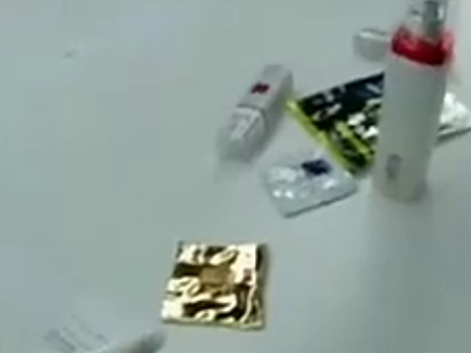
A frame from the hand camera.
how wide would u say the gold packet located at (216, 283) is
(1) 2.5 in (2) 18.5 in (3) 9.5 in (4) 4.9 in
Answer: 1
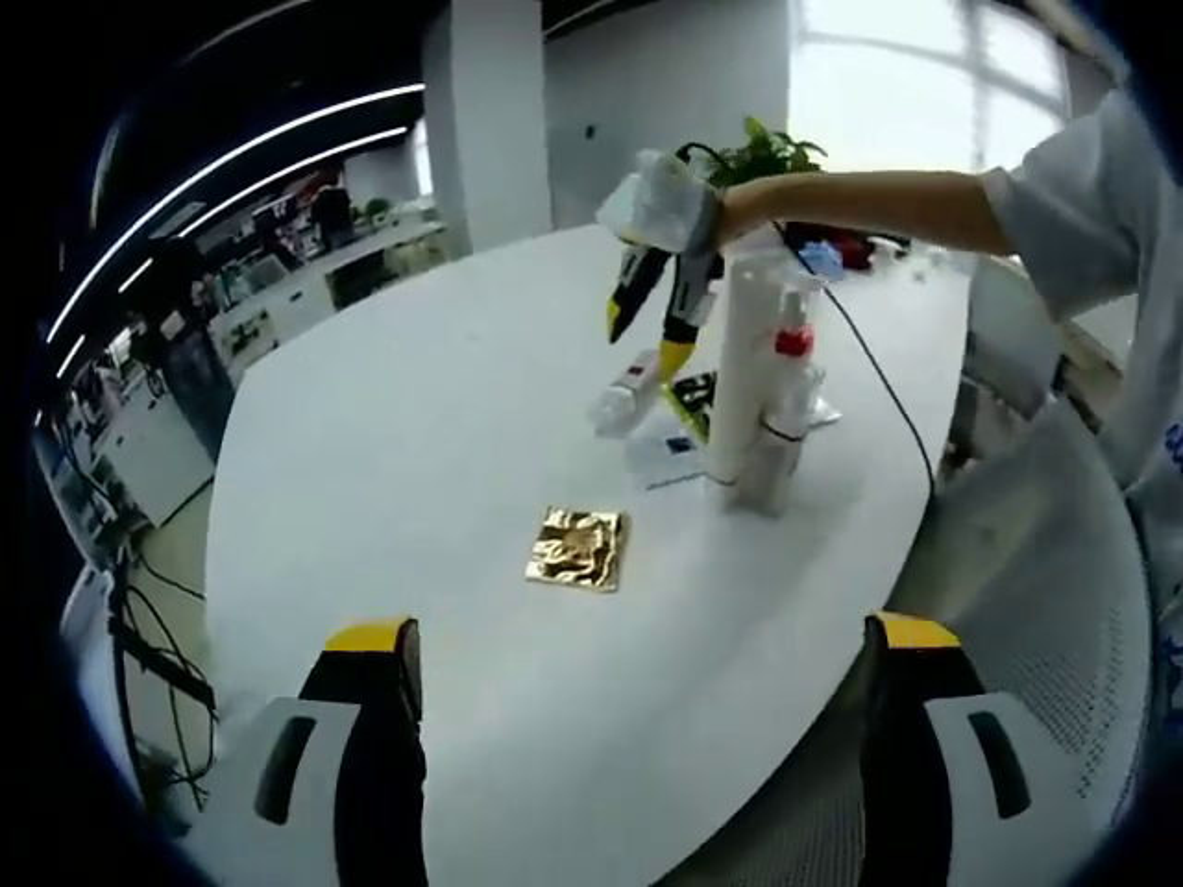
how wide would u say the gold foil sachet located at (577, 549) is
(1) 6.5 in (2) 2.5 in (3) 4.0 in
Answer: 2
